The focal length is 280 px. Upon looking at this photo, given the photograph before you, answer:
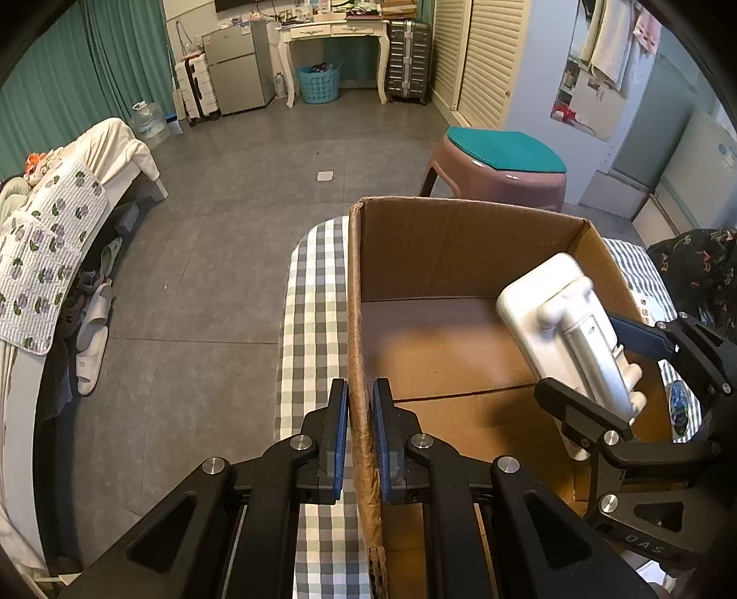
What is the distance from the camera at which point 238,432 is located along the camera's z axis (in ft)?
2.226

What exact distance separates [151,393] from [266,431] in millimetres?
429

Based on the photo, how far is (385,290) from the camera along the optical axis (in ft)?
0.761

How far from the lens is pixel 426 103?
5.761 ft

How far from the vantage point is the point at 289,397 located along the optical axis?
218mm

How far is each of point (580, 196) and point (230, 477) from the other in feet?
5.885

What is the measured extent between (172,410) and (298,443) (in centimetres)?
86.3

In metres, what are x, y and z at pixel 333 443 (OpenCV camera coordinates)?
(-0.007, 0.038, 0.078)

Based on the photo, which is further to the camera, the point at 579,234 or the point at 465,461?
the point at 579,234

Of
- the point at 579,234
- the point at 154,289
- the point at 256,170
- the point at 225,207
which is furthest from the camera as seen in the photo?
the point at 256,170

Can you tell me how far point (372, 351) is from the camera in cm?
22.6

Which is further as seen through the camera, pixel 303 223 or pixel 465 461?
pixel 303 223

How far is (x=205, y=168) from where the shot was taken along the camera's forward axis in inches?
52.62

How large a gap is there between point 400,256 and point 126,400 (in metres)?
1.020

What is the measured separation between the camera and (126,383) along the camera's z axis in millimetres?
726

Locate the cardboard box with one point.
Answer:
(461, 249)

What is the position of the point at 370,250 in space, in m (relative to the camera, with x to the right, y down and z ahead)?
(0.009, -0.045, 0.190)

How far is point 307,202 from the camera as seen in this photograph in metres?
1.106
